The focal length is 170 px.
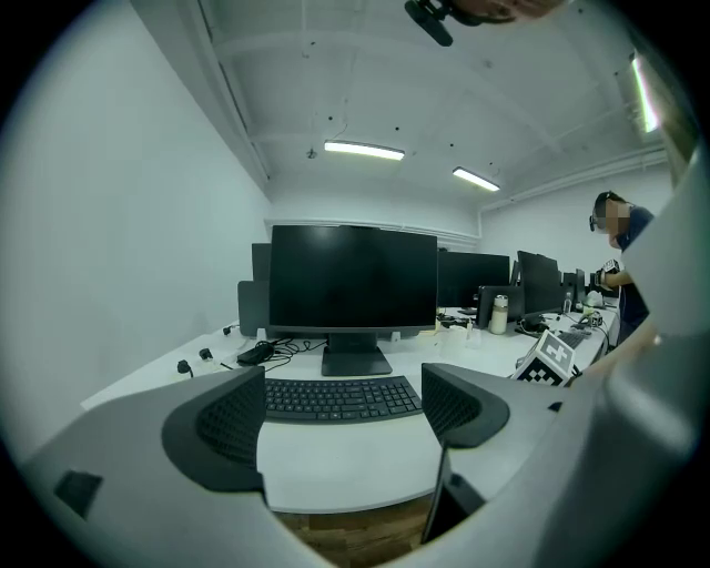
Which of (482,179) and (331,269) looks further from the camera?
(482,179)

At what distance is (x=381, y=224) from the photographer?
11.137 ft

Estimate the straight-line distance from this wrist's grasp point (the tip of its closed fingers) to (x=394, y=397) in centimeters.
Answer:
31.4

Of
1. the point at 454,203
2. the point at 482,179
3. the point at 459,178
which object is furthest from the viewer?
the point at 454,203

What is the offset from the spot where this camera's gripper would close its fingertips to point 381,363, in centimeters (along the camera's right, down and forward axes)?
(8.2, 20.4, 40.0)

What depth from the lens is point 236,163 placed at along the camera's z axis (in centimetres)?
165.2

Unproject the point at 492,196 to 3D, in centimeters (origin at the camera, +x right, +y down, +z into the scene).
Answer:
(374.6, -236.6, 345.6)

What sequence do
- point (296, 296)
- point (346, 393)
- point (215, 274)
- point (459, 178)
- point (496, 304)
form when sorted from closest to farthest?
point (346, 393), point (296, 296), point (496, 304), point (215, 274), point (459, 178)

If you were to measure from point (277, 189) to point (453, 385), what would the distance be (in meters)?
4.192

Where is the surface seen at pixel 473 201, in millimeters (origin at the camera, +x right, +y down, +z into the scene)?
(3442, -2388, 3927)

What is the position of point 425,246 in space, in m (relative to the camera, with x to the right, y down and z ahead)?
(0.240, -0.125, 0.526)

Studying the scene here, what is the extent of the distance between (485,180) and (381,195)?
7.292ft

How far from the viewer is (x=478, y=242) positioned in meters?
4.072

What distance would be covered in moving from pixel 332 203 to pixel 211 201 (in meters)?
2.503

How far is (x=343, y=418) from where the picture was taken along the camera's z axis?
0.897 feet

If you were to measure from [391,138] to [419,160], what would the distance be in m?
0.818

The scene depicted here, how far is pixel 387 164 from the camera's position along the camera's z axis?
3038mm

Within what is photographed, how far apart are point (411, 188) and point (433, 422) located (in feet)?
14.916

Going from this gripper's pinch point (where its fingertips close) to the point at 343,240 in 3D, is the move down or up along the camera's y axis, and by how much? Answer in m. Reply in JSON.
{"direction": "up", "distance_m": 0.187}

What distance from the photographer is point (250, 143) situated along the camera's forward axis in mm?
2011

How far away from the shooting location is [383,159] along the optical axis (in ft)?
9.414

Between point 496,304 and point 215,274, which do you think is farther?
point 215,274

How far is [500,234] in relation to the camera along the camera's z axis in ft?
11.057

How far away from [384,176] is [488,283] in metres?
3.505

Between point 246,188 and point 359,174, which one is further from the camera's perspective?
point 359,174

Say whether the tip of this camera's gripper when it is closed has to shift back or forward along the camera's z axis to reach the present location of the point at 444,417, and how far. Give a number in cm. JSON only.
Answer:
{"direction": "back", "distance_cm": 4.9}

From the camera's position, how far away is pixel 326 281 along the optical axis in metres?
0.491
